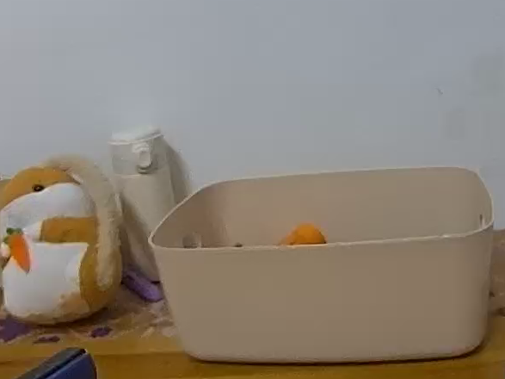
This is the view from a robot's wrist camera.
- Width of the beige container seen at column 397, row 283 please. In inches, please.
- 10.7 inches.
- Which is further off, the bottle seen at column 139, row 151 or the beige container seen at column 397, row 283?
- The bottle.
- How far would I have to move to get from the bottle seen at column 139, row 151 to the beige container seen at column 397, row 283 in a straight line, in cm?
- 35.4 centimeters.
